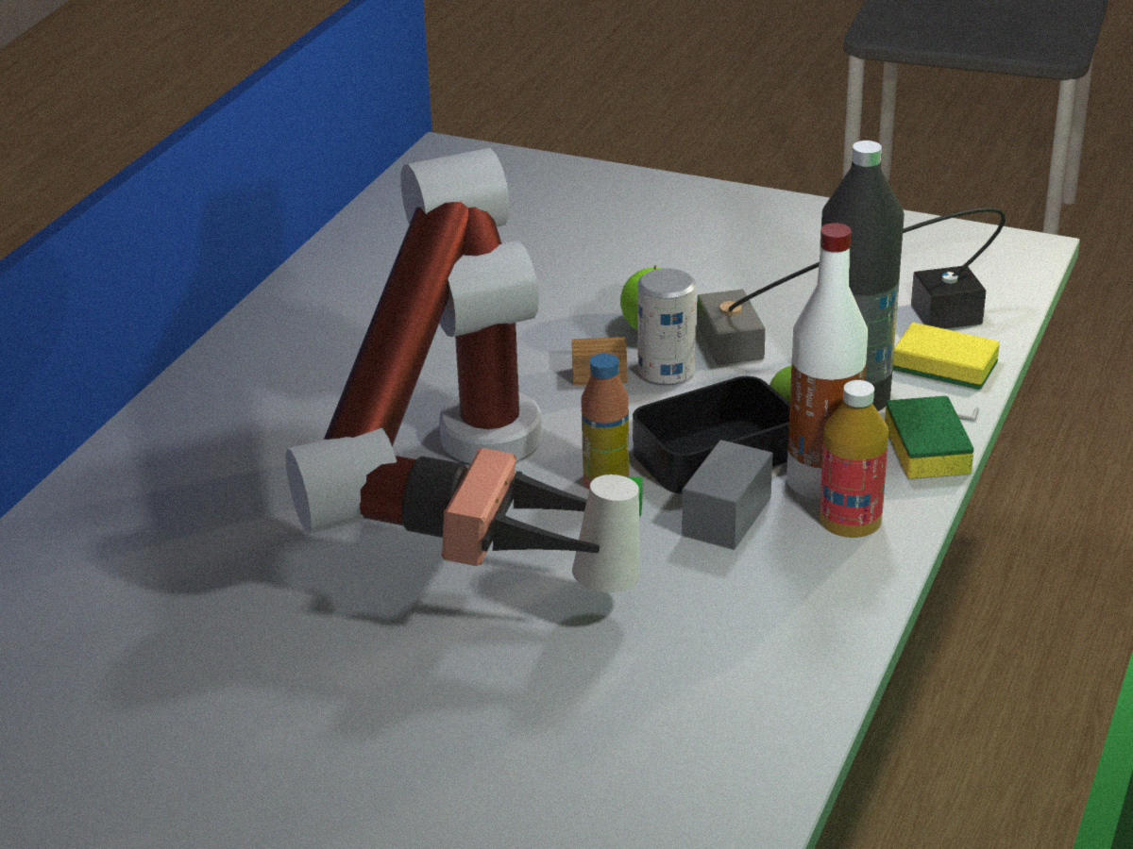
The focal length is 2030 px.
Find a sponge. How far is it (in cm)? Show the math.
Pixel: (946, 356)
Edge pixels: (896, 344), (994, 366)
Apparent span = √((994 - 896)² + (366 - 344)²) = 100 px
Physical span ≈ 11.5 cm
Distance from the camera = focal length · physical span / apparent span = 2030 · 11.5 / 100 = 233.4 cm
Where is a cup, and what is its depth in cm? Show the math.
Pixel: (611, 535)
Edge pixels: (606, 474), (606, 591)
Apparent span = 591 - 474 = 117 px
Physical span ≈ 11.3 cm
Distance from the camera = focal length · physical span / apparent span = 2030 · 11.3 / 117 = 196.1 cm
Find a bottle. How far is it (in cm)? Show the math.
Pixel: (853, 465)
Edge pixels: (822, 457), (886, 460)
Apparent span = √((886 - 822)² + (460 - 457)²) = 64 px
Physical span ≈ 6.4 cm
Distance from the camera = focal length · physical span / apparent span = 2030 · 6.4 / 64 = 203.0 cm
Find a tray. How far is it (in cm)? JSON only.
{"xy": [705, 422], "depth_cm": 226.3}
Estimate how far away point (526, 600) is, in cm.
201.0
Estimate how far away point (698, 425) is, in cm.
226.0
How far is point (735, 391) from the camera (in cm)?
226.1
